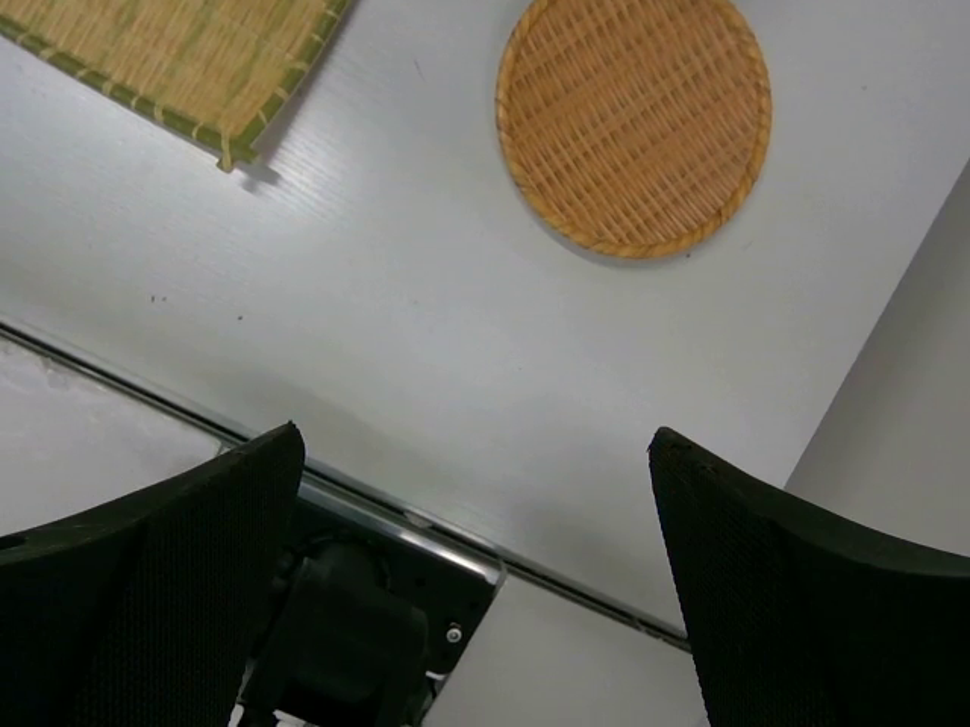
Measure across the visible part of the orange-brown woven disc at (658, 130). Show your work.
Actual size ≈ 17.4 cm
Opposite edges: (497, 130), (769, 130)
Size in pixels = 769 − 497 = 272 px
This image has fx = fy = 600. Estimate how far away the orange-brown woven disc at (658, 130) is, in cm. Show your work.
Distance = focal length × actual size ÷ size in pixels = 600 × 17.4 ÷ 272 = 38.4 cm
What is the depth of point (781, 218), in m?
0.410
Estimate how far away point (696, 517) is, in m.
0.111
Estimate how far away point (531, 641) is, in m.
0.419
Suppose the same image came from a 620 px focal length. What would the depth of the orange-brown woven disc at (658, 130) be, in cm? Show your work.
Distance = focal length × actual size ÷ size in pixels = 620 × 17.4 ÷ 272 = 39.7 cm
